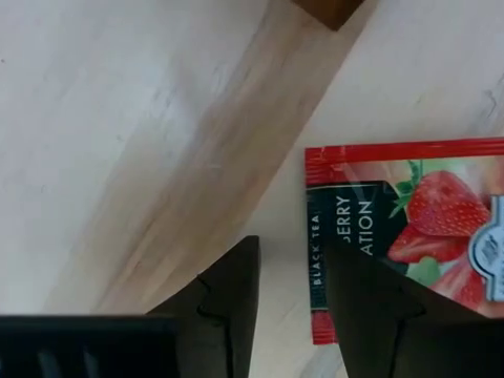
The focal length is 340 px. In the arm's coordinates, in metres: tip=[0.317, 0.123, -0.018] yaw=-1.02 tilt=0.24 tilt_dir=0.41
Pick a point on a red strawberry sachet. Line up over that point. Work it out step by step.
Red strawberry sachet: pixel (452, 208)
Spot straight below the gripper: (292, 251)
Error right in the image ≈ 0.038 m
Error up in the image ≈ 0.018 m
Image right, in the arm's axes = (cos(yaw), sin(yaw)) = (cos(-1.02), sin(-1.02)) = (0.523, -0.852)
Image up, in the arm's axes = (-sin(yaw), cos(yaw)) = (0.852, 0.523)
Move = error right × image right + error up × image up = 0.038 × (0.523, -0.852) + 0.018 × (0.852, 0.523) = (0.035, -0.023) m
Target = tip + move = (0.317, 0.123) + (0.035, -0.023) = (0.352, 0.100) m
Length of the move = √(0.035² + (-0.023)²) = 0.042 m
Already lined up (within 0.02 m)? 0.042 ≥ 0.02, so no
